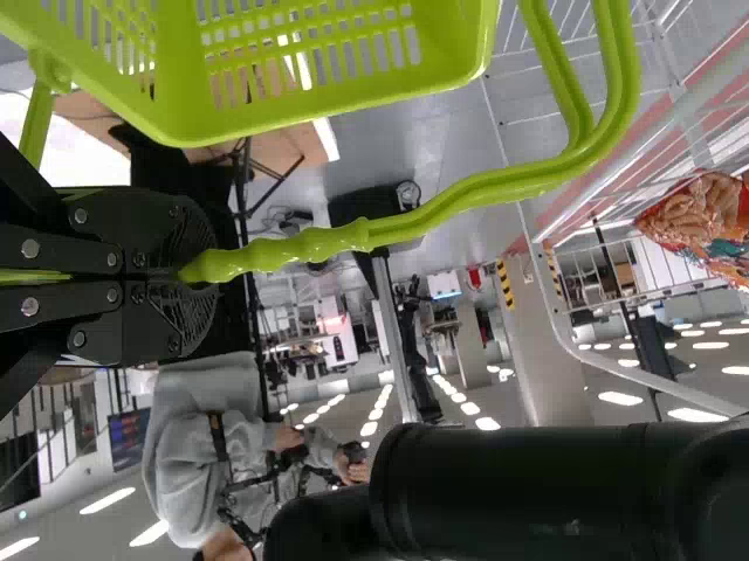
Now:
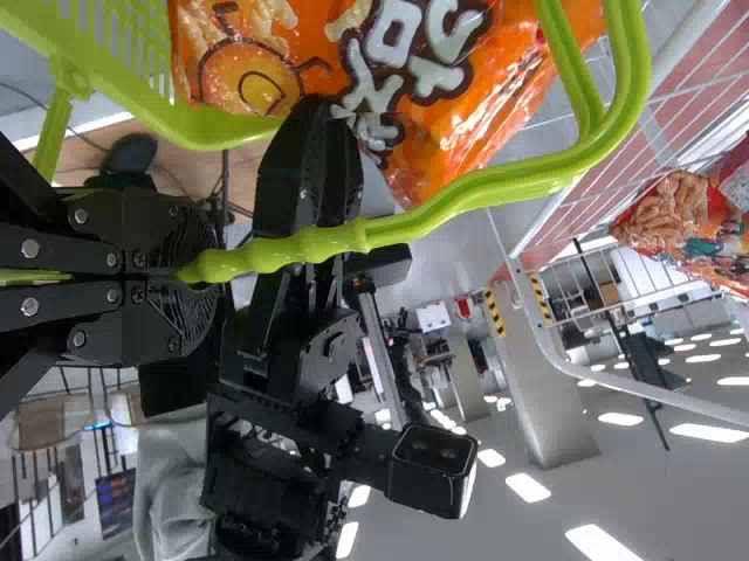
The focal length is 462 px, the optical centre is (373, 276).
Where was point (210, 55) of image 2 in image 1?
moved
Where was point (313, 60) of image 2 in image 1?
moved
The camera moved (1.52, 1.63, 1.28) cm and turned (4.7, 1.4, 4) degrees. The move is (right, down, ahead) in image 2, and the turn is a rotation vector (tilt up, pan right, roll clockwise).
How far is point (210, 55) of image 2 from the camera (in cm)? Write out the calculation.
Same point in image 1: it moved, so can't triangulate
Estimated depth: about 21.2 cm
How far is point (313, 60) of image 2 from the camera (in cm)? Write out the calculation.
Same point in image 1: it moved, so can't triangulate
Estimated depth: about 20.5 cm
